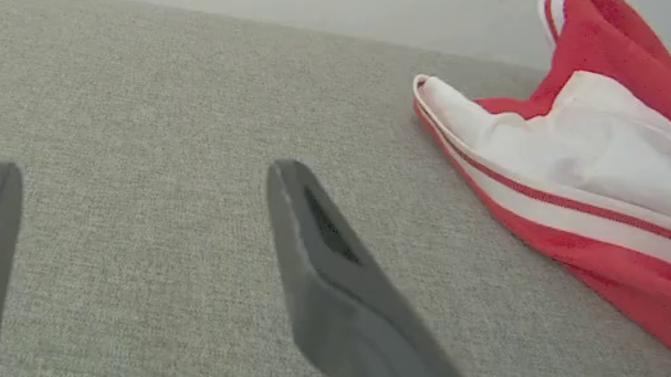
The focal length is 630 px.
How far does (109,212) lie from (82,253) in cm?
2.2

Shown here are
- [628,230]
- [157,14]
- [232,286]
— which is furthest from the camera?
[157,14]

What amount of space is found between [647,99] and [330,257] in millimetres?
276

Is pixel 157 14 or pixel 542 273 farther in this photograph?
pixel 157 14

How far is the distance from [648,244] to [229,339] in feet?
0.504

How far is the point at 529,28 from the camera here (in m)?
0.600

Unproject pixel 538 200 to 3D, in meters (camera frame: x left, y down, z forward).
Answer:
(-0.075, 0.003, 0.273)

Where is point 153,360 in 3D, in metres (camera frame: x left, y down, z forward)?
(0.054, 0.052, 0.190)

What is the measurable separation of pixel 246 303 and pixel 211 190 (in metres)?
0.053

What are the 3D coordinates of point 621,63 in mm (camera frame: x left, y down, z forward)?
(-130, -60, 330)

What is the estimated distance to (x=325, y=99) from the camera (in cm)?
32.8

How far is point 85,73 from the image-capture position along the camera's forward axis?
0.947 ft

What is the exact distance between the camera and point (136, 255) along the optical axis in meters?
0.214

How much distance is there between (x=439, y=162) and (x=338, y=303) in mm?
231

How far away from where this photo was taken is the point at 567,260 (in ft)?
0.872

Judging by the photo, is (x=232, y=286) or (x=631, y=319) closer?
(x=232, y=286)

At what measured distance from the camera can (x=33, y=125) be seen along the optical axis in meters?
0.247

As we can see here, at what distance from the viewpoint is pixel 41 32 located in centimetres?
31.4

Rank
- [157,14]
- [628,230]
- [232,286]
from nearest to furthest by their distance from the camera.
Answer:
[232,286] → [628,230] → [157,14]

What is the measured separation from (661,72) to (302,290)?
0.937 ft

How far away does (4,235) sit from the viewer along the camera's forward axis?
85 mm

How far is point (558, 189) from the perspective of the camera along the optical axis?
0.886ft

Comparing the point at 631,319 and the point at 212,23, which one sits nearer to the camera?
the point at 631,319
